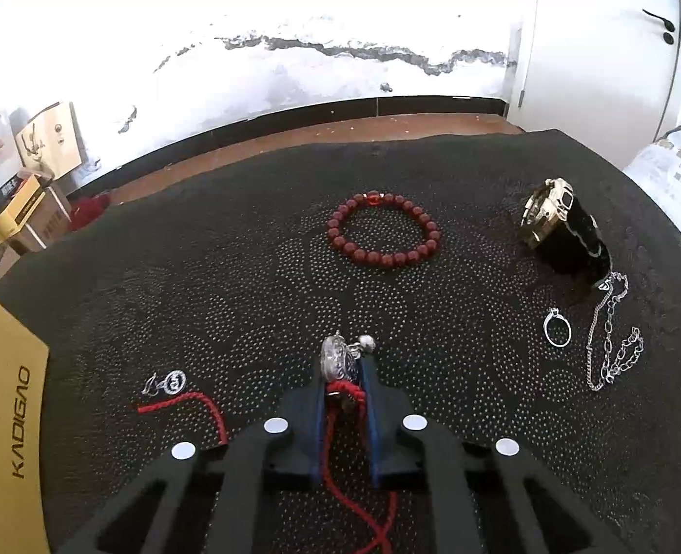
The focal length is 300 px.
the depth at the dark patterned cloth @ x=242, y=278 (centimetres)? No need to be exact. ~17 cm.
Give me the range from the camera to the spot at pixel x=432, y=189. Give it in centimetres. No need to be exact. ~21 cm.
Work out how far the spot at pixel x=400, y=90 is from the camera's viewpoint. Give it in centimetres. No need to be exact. ~126 cm.
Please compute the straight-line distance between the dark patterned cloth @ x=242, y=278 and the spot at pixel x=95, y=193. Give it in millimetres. ~1622 mm.
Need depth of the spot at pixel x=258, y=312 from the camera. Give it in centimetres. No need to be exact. ~15 cm.
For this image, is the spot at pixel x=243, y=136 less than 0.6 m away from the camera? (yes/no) No.
